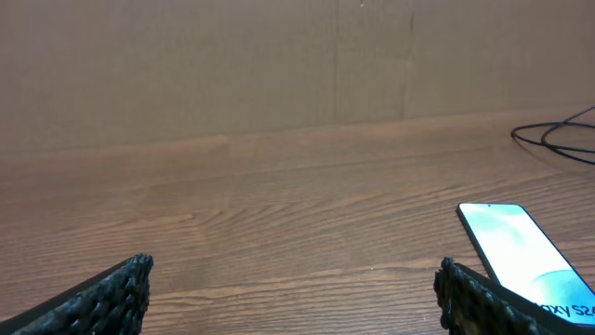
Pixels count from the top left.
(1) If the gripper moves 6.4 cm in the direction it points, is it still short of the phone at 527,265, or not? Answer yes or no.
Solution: yes
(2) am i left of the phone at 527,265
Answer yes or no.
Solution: yes
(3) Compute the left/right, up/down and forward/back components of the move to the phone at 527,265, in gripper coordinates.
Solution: right: 22.1 cm, down: 13.9 cm, forward: 14.7 cm
